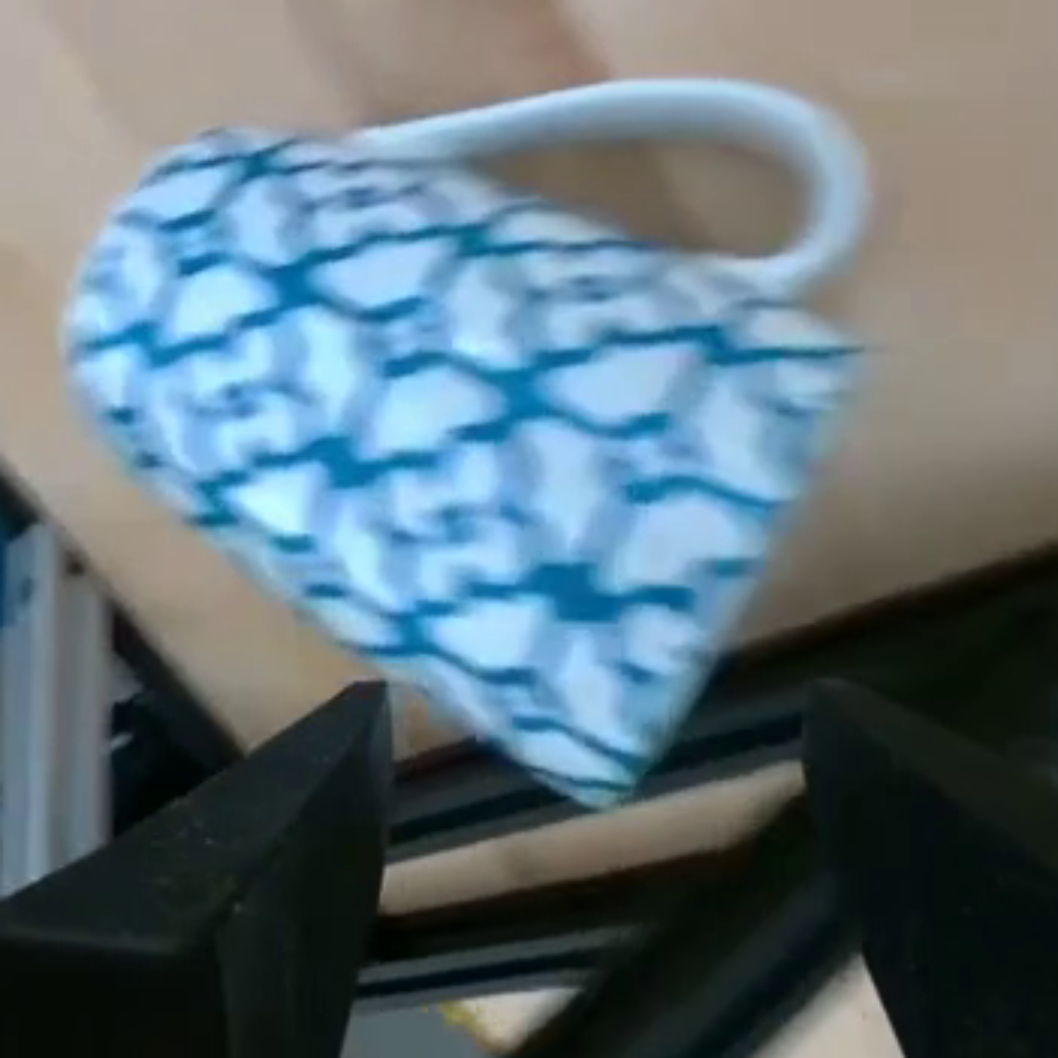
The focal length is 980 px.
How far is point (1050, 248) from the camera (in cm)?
16.2
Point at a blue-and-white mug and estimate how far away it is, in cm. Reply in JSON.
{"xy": [462, 495], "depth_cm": 13.0}
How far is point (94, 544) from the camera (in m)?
0.277
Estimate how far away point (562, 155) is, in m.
0.179
